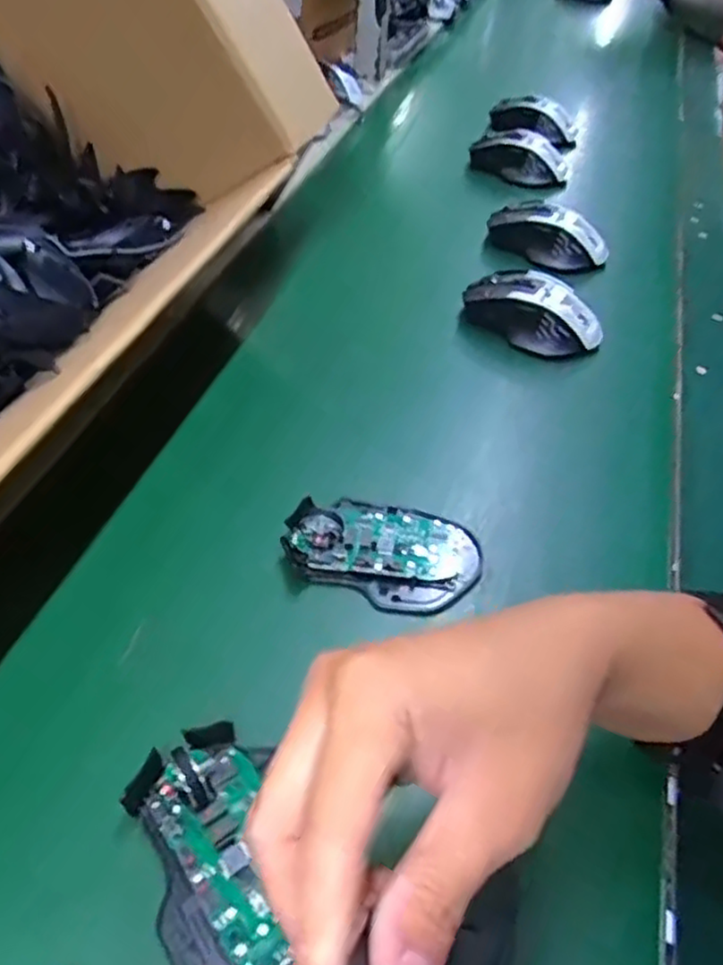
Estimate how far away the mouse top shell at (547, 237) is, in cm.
65.4
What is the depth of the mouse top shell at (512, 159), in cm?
78.0
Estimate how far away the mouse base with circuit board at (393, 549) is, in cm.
41.0
